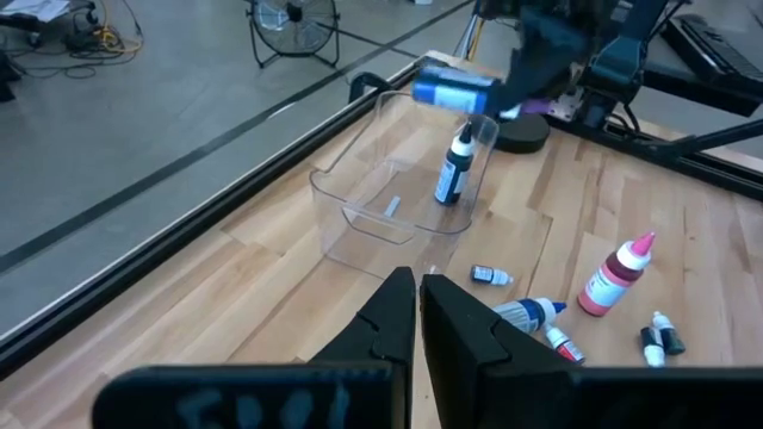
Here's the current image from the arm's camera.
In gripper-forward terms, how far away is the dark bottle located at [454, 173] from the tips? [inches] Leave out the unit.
15.8
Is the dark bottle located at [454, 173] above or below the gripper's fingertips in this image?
above
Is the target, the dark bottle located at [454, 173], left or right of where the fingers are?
right
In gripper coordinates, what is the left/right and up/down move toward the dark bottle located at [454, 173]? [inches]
right: 3.1; down: 2.4
